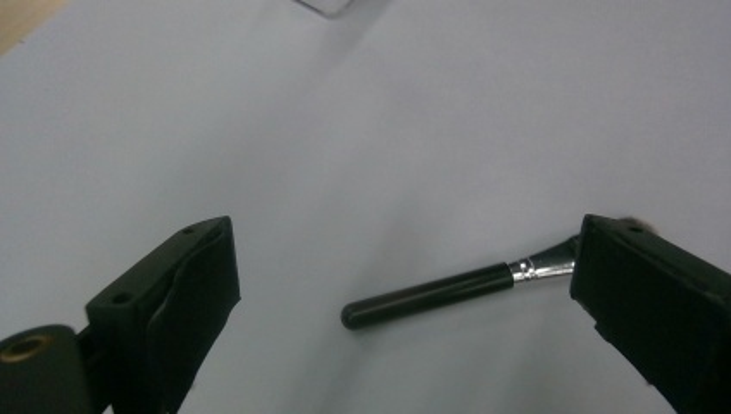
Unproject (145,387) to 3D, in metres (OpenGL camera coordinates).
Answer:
(-0.037, -0.030, -0.061)

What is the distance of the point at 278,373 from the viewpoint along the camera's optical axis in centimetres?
16.3

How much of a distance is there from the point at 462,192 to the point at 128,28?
236 millimetres

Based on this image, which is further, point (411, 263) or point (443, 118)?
point (443, 118)

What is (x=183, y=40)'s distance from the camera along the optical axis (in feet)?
0.767

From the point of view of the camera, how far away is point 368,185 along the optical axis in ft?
0.621

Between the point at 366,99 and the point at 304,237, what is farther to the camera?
the point at 366,99

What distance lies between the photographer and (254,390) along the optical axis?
0.530 feet

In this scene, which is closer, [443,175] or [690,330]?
[690,330]

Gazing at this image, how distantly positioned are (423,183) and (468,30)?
0.101m

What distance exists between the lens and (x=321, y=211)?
187mm

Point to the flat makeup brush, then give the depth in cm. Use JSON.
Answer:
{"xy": [449, 288], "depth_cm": 15.9}

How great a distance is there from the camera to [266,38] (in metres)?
0.228

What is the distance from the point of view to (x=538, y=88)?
0.200 m

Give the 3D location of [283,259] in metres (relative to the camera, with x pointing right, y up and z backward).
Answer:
(-0.040, -0.025, -0.180)

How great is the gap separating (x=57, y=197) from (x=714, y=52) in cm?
36.2

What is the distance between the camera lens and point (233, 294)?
0.092 metres

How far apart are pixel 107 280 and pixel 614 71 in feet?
0.932
